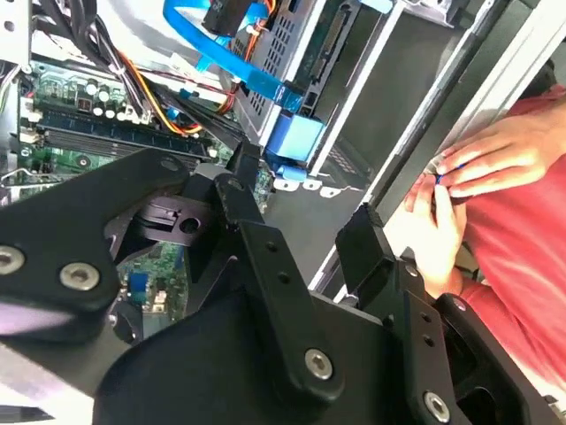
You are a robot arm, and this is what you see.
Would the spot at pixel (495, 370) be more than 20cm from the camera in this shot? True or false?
False
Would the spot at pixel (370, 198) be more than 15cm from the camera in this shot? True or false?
True
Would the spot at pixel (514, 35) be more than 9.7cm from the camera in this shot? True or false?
True
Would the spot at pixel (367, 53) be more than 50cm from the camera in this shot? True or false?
False
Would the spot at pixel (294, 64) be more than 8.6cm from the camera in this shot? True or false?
True
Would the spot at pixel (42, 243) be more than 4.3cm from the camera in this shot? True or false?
True
